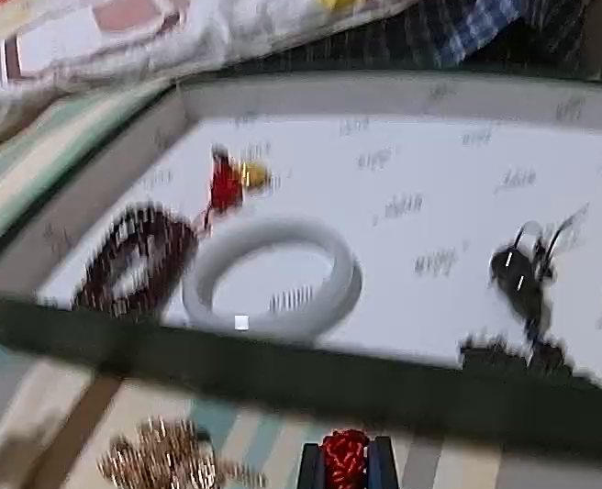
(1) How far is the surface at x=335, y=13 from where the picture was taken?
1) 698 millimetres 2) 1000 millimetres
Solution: 1
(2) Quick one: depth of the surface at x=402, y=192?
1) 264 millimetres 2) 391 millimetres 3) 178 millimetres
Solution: 1
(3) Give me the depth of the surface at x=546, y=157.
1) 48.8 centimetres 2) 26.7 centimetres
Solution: 2
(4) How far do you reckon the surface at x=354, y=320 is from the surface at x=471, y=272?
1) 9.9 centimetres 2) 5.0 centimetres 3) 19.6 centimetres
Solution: 2
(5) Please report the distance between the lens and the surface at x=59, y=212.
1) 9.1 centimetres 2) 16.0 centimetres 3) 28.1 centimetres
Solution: 3
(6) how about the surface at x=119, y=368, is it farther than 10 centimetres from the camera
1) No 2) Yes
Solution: 2
